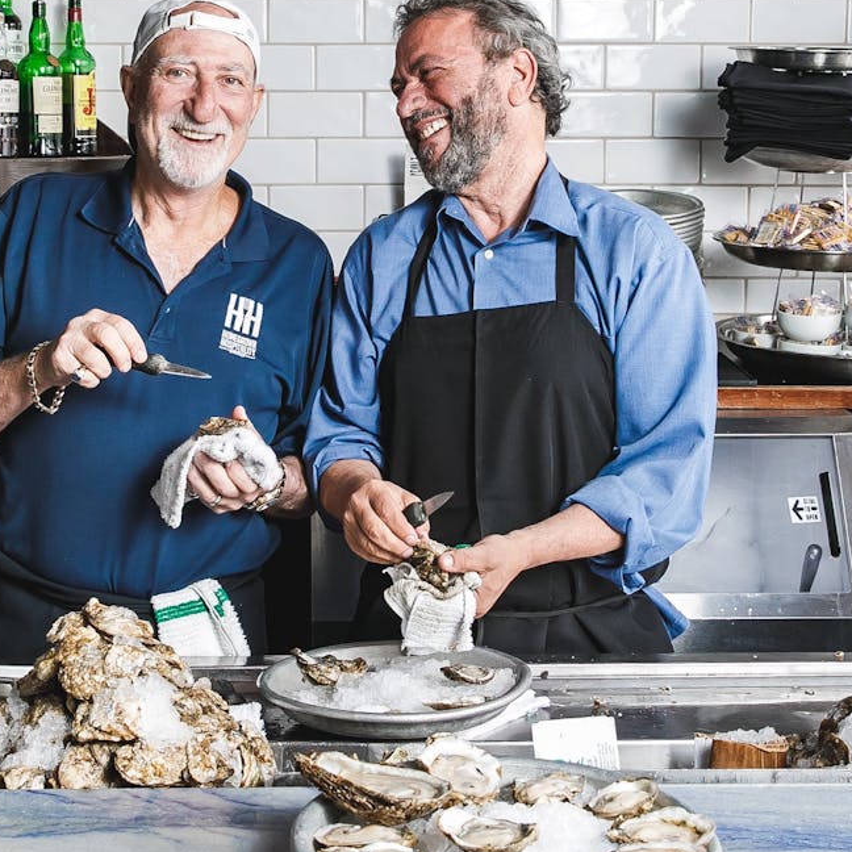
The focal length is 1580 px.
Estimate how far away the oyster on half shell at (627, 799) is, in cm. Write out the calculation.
Opposite edges: (588, 808), (658, 788)
Real size ~ 6.4 cm
Size in pixels = sqrt((658 - 588)**2 + (808 - 788)**2) = 73 px
Distance = focal length * real size / size in pixels = 1580 * 6.4 / 73 = 138.5 cm
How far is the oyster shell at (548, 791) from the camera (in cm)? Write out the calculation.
Opposite edges: (511, 791), (584, 785)
Real size ~ 6.6 cm
Size in pixels = sqrt((584 - 511)**2 + (791 - 785)**2) = 73 px
Distance = focal length * real size / size in pixels = 1580 * 6.6 / 73 = 142.8 cm
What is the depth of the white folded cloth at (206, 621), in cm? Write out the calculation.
Opposite edges: (156, 627), (242, 627)
Real size ~ 12.2 cm
Size in pixels = 242 - 156 = 86 px
Distance = focal length * real size / size in pixels = 1580 * 12.2 / 86 = 224.1 cm
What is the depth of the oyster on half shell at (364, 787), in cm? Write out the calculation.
Opposite edges: (296, 766), (450, 798)
Real size ~ 13.7 cm
Size in pixels = sqrt((450 - 296)**2 + (798 - 766)**2) = 157 px
Distance = focal length * real size / size in pixels = 1580 * 13.7 / 157 = 137.9 cm
